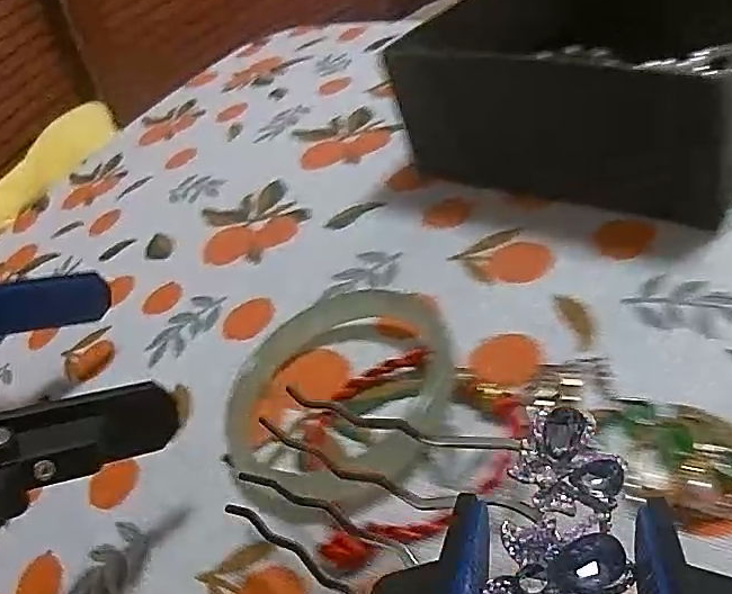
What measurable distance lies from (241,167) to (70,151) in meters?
0.426

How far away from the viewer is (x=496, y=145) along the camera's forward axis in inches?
9.49

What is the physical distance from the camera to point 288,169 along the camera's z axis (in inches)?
12.75

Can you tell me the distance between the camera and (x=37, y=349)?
28.7cm

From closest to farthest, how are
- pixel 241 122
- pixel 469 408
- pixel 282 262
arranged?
1. pixel 469 408
2. pixel 282 262
3. pixel 241 122

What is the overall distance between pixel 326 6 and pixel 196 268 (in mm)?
1079

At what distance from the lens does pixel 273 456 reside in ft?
0.639

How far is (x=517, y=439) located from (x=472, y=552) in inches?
2.92

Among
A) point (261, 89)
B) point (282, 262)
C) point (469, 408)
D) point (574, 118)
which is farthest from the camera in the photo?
point (261, 89)

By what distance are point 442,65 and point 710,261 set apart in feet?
0.368

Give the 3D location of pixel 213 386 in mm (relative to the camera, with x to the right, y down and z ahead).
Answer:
(-52, 28, 226)

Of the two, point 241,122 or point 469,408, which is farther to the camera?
point 241,122

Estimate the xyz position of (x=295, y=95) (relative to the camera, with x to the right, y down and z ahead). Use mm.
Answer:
(-46, -118, 398)

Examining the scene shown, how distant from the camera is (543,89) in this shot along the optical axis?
8.26 inches

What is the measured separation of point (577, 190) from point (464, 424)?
9.8 cm

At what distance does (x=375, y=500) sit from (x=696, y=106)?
0.141m

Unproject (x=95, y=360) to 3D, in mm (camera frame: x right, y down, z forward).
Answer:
(-111, 23, 264)

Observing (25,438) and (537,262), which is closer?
(25,438)

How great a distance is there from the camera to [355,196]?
28.6 cm

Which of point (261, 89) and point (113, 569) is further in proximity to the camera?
point (261, 89)

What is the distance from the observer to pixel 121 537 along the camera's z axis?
0.192 metres

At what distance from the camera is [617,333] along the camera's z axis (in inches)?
7.32

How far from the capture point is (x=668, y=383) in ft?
0.548
